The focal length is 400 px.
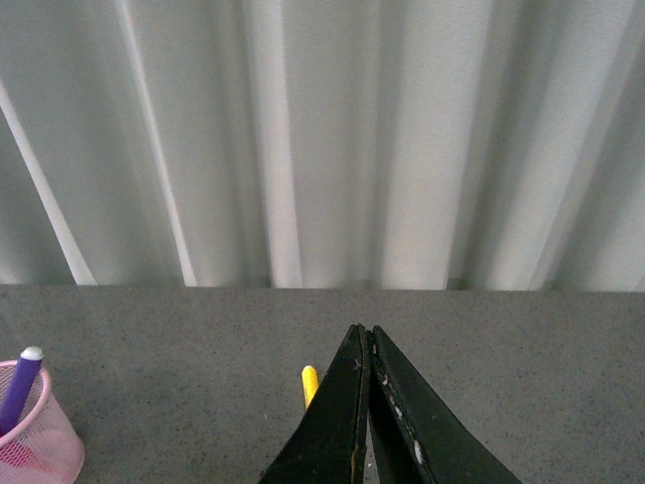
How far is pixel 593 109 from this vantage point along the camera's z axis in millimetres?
413

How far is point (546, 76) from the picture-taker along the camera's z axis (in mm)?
421

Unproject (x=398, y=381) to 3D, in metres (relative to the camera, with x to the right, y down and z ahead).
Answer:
(0.014, 0.026, 0.076)

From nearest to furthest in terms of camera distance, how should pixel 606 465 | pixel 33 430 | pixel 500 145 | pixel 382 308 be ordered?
pixel 33 430
pixel 606 465
pixel 500 145
pixel 382 308

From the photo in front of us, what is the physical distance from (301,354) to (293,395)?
0.195 ft

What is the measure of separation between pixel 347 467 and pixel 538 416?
0.422 m

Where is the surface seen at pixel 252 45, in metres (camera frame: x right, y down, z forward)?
(-0.075, -0.213, 0.424)

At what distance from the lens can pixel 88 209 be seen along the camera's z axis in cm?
53.6

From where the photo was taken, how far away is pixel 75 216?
0.527 m

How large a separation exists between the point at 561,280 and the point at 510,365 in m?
0.230

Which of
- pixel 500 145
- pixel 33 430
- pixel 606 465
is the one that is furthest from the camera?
pixel 500 145

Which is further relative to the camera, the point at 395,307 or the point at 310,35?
the point at 395,307

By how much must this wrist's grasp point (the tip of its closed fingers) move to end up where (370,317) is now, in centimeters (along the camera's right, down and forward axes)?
(5.4, 7.0, 42.8)

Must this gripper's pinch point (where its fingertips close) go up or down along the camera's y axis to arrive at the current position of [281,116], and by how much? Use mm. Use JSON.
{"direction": "up", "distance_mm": 164}

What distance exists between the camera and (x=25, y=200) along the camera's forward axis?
56.9 cm

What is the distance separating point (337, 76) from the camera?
16.98 inches

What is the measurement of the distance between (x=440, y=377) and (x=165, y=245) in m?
0.433

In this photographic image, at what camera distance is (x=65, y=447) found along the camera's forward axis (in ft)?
1.104

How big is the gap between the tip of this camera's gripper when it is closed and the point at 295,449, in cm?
4.2

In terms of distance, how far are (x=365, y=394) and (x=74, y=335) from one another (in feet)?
1.798

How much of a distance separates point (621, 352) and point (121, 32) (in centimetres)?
64.9

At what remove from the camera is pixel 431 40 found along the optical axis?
39.6 centimetres

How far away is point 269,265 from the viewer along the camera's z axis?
59.8cm

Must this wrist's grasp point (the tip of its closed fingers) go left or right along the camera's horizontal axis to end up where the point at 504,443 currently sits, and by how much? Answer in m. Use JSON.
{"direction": "right", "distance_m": 0.163}

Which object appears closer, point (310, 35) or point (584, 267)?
point (310, 35)

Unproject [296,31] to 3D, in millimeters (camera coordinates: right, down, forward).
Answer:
(-26, -210, 390)

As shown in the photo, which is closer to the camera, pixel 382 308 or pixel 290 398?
pixel 290 398
